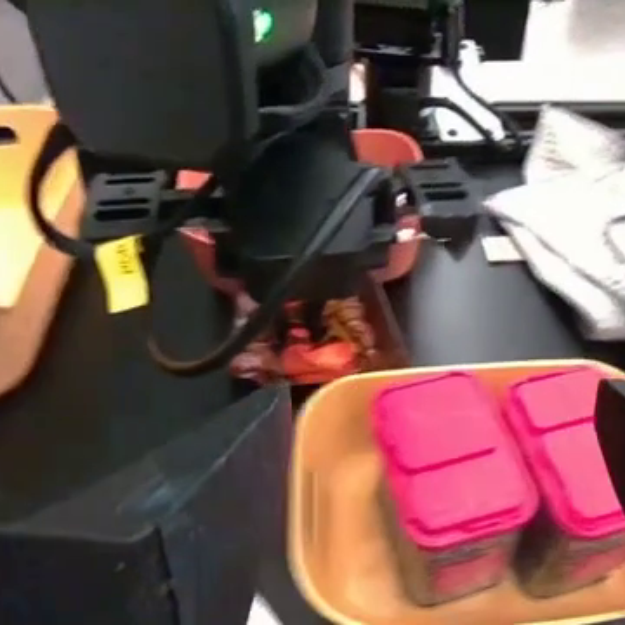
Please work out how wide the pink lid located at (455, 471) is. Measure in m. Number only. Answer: 0.048
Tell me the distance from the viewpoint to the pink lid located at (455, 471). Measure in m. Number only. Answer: 0.203
